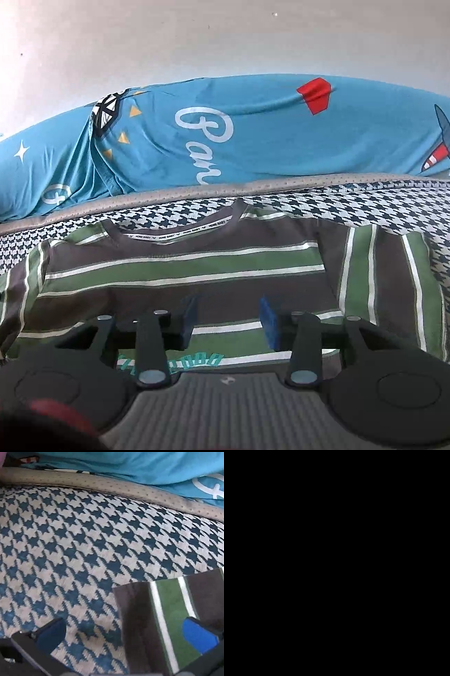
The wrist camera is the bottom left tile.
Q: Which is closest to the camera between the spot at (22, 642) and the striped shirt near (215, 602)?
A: The spot at (22, 642) is closer.
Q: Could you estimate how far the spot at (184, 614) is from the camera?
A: About 16.4 centimetres.
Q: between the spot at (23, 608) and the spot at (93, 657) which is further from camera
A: The spot at (23, 608) sits farther back.
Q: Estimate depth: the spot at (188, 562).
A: Roughly 19.9 centimetres from the viewpoint.
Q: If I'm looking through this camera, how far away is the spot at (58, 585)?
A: 18.3 centimetres from the camera.
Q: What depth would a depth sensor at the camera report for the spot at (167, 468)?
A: Roughly 25.3 centimetres.
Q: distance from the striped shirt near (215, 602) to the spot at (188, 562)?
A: I get 5.3 centimetres.
